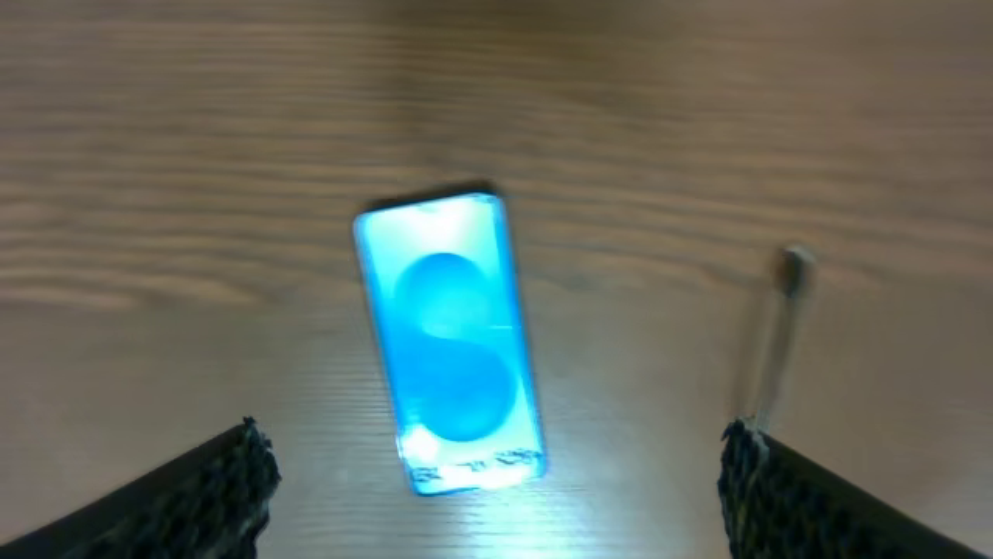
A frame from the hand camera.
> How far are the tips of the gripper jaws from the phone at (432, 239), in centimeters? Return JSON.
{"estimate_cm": 17.5}
